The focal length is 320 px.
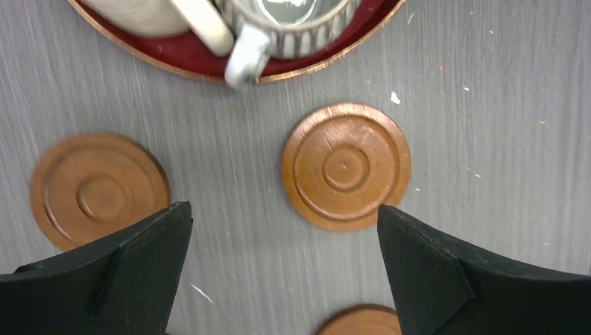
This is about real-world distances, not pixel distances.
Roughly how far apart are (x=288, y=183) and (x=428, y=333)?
181 millimetres

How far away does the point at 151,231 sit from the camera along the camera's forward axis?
10.7 centimetres

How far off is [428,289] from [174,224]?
95 mm

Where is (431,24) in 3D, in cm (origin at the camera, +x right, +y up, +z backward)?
(11.2, 11.7, -26.8)

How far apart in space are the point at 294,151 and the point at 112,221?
0.534 ft

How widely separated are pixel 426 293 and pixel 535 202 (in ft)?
0.892

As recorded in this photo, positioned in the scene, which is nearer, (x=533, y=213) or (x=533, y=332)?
(x=533, y=332)

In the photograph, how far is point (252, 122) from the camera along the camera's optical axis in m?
0.268

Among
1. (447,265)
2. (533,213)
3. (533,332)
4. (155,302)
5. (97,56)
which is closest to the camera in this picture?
(533,332)

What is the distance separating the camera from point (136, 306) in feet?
0.312

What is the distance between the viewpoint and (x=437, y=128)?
0.282 metres

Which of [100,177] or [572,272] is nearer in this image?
[100,177]

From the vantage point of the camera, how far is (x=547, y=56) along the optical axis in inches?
11.02

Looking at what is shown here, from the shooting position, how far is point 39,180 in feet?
0.823

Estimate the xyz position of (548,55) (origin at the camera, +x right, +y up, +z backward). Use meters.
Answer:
(0.217, 0.096, -0.280)

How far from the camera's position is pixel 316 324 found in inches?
11.82

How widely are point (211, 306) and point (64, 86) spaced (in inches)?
8.76

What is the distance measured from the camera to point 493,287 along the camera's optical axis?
0.219 ft

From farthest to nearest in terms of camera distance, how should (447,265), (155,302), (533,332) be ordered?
(155,302)
(447,265)
(533,332)

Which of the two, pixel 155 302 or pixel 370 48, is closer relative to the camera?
pixel 155 302

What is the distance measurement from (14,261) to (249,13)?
288mm

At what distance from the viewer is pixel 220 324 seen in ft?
0.961

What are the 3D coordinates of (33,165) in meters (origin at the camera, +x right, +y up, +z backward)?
(-0.216, 0.002, -0.259)
